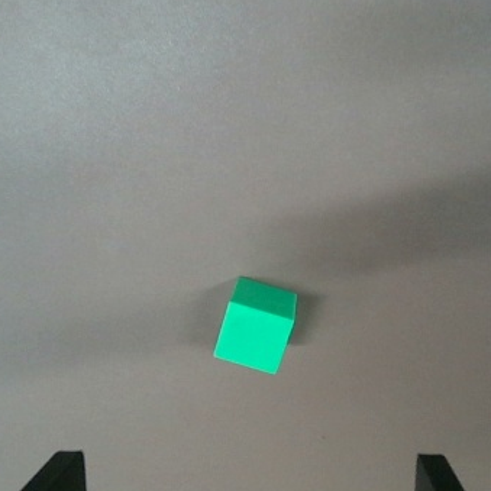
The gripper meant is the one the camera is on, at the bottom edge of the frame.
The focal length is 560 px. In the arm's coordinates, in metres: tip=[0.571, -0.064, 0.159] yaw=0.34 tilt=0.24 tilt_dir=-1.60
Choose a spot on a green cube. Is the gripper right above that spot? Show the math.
Green cube: at (258, 322)
Where the gripper would land: (287, 325)
Gap right in the picture ~ -0.015 m
Gap up in the picture ~ 0.001 m
Picture right, in the arm's axes = (cos(yaw), sin(yaw)) = (cos(0.34), sin(0.34)) = (0.943, 0.333)
Picture up, in the arm's axes = (-sin(yaw), cos(yaw)) = (-0.333, 0.943)
Move = gap right * picture right + gap up * picture up = -0.015 * (0.943, 0.333) + 0.001 * (-0.333, 0.943) = (-0.014, -0.004) m
Goal = tip + move = (0.571, -0.064) + (-0.014, -0.004) = (0.557, -0.068) m
Length of the move = sqrt((-0.014)**2 + (-0.004)**2) = 0.015 m
Lined up (within 0.02 m)? 0.015 < 0.02, so yes
